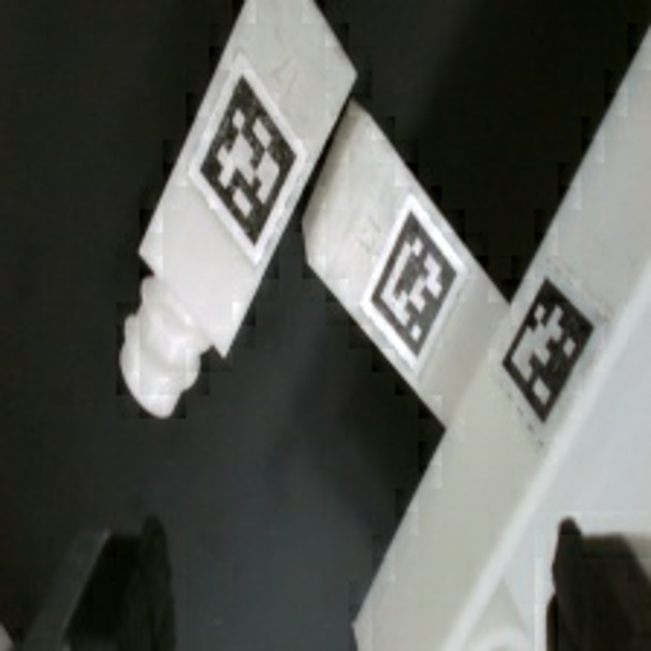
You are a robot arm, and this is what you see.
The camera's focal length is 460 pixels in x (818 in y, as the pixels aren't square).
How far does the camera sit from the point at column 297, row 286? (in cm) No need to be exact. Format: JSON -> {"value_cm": 17}
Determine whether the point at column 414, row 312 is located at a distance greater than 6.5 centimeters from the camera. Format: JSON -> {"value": true}
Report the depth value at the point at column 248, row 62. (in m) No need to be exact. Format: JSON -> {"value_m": 0.13}
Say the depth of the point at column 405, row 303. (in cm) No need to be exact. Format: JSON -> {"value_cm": 14}
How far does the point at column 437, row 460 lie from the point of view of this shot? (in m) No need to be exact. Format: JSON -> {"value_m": 0.15}
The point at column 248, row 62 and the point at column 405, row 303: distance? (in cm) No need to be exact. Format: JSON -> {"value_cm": 6}
